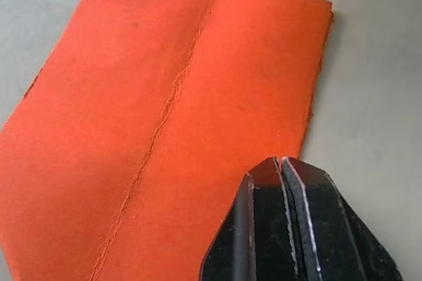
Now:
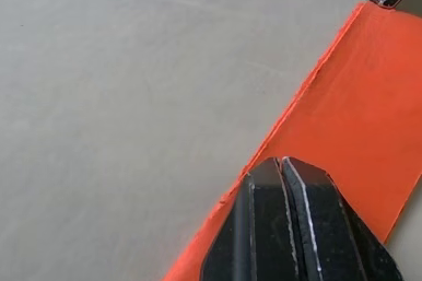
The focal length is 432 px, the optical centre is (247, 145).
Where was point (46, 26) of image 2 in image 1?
out of view
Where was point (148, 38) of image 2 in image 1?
[25, 42]
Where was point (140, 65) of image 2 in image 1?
[16, 70]
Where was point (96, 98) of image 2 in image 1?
out of view
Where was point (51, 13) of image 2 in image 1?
out of view
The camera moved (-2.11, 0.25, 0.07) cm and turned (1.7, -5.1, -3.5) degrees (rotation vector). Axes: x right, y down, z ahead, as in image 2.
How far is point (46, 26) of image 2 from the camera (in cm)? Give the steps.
Same point in image 1: out of view, so can't triangulate
Depth ≈ 13.2 cm
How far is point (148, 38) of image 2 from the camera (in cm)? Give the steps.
Same point in image 1: (25, 42)
Lens distortion: small
With the camera's turn undone = (25, 42) rotated by (-1.7, 5.1, 3.5) degrees = (79, 48)
Disparity in x = 79 − 148 = -69 px
Pixels from centre = 79 − 247 = -168 px
Depth = (focal length × move right − pixels from centre × move ahead) ÷ disparity = (432 × (-2.11) − (-168) × 0.07) ÷ (-69) = (-911.52 − (-11.76)) ÷ (-69) = -899.76 ÷ (-69) = 13.0 cm
